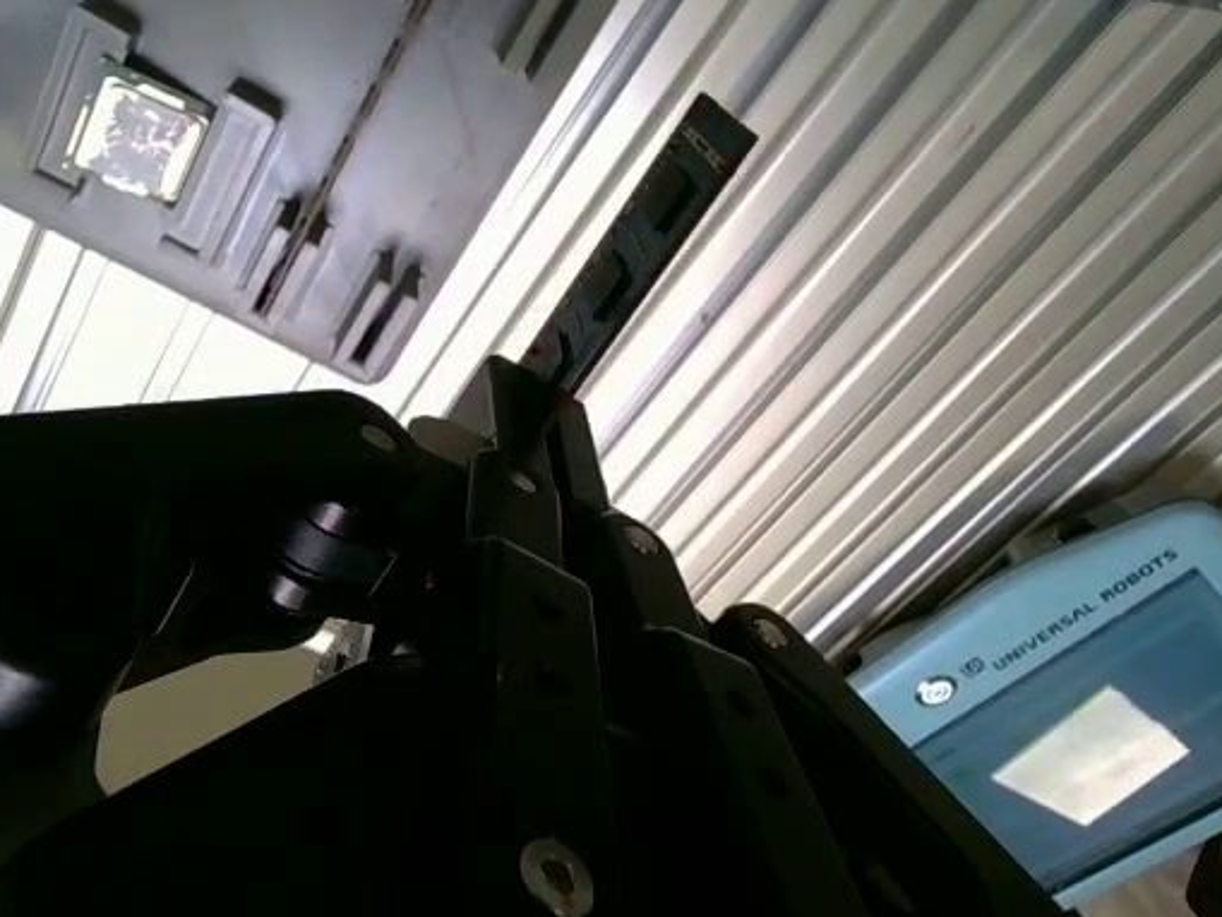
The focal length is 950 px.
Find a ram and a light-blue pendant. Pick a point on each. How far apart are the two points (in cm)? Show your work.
Ram: pixel (642, 260), depth: about 14.1 cm
Light-blue pendant: pixel (1079, 714), depth: about 40.3 cm
Offset in the image plane: about 27.2 cm
Depth offset = 40.3 - 14.1 = 26.2 cm
Distance = sqrt(offset in the image plane^2 + depth offset^2) = sqrt(27.2^2 + 26.2^2) = 37.8 cm
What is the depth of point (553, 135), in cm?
30.8
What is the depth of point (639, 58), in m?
0.297
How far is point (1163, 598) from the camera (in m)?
0.370
